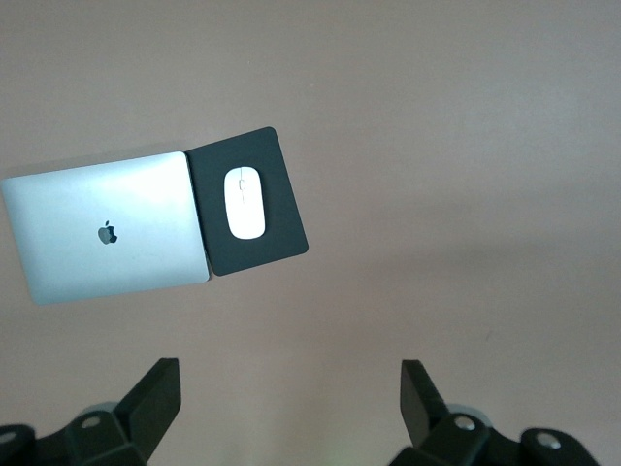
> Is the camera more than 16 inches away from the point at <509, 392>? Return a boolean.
True
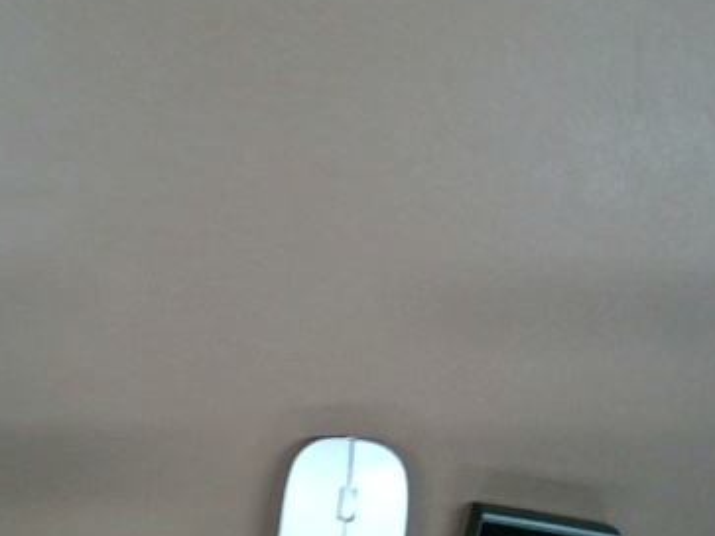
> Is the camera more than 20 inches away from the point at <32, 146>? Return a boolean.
False
